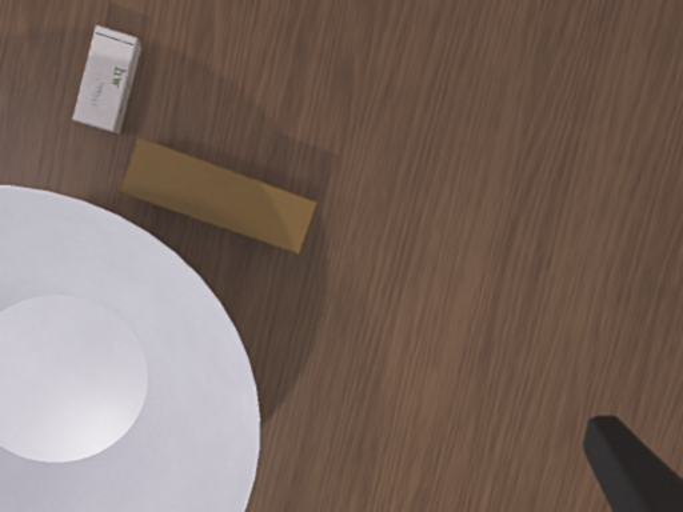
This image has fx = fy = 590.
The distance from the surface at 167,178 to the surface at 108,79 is 63 mm.
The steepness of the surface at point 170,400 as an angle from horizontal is 51 deg.
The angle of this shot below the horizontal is 78 deg.
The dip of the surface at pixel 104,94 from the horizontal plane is 0 deg.
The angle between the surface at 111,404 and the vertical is 90 deg.
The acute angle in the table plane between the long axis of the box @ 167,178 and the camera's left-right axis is 20 deg.
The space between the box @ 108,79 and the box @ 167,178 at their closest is 16 mm.
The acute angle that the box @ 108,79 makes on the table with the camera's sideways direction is 74 deg.
